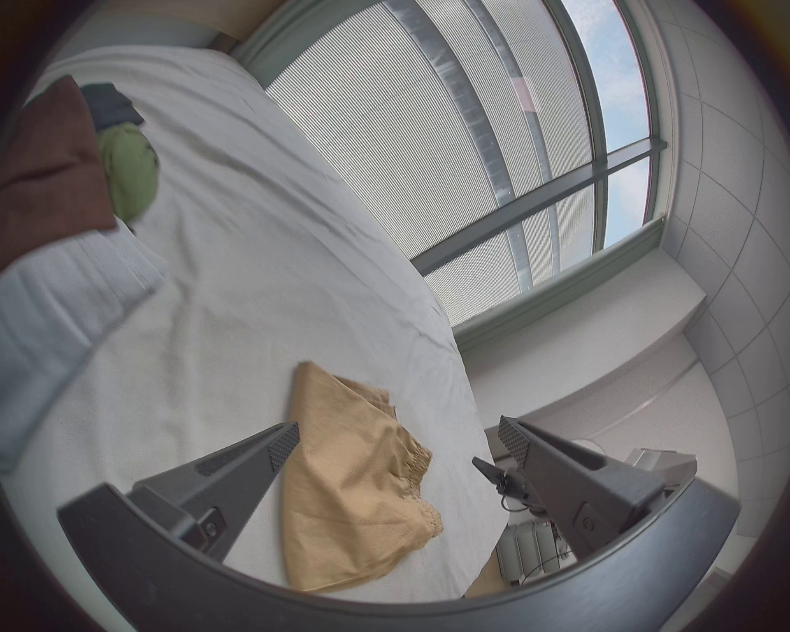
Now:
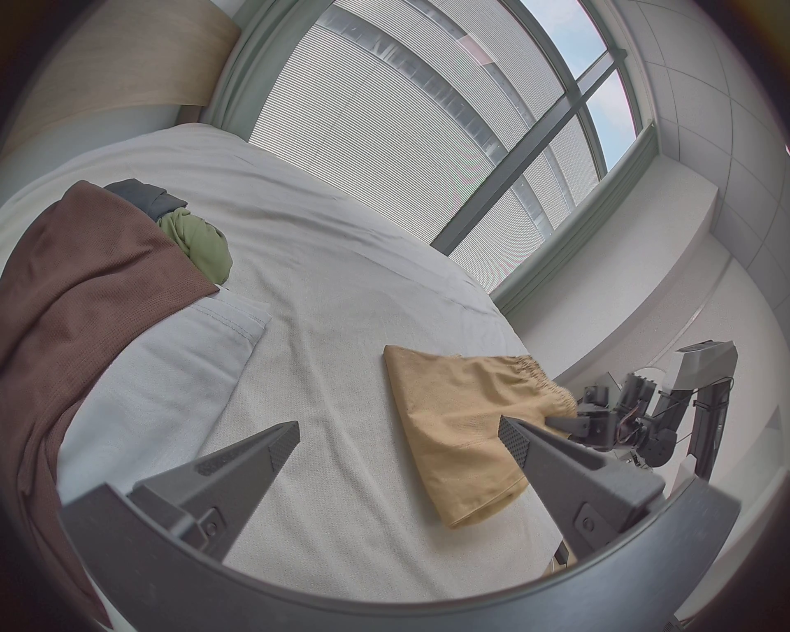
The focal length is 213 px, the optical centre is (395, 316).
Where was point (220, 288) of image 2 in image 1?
[121, 226]
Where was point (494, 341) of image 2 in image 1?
[440, 379]
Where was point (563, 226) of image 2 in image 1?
[543, 285]
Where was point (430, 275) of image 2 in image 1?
[395, 289]
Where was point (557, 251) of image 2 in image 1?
[529, 306]
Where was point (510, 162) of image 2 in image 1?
[513, 208]
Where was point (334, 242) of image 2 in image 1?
[296, 218]
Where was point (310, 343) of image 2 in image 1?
[199, 326]
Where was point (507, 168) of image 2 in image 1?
[509, 213]
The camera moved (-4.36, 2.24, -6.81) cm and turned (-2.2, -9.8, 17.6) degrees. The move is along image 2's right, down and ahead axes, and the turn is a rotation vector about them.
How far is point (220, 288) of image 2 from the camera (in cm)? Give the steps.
Match in image 1: (121, 226)
Lens distortion: too large to triangulate
Estimated depth: about 20.4 cm
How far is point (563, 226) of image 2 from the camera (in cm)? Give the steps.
Match in image 1: (543, 285)
Lens distortion: too large to triangulate
Estimated depth: about 142.9 cm
